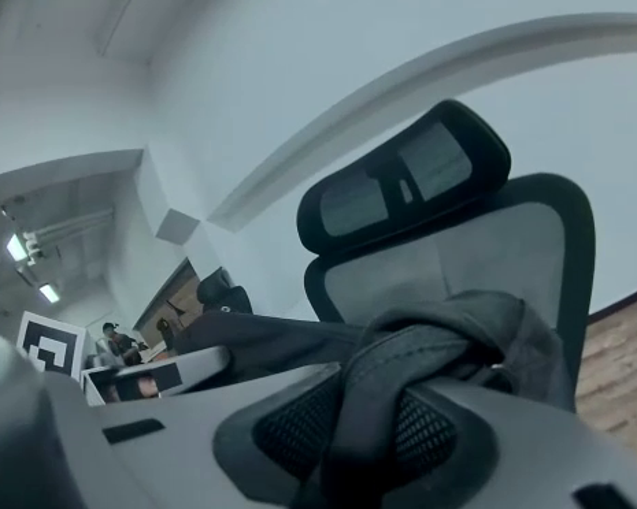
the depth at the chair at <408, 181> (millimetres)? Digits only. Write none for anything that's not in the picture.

288

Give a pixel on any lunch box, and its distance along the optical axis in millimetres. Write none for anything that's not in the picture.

none

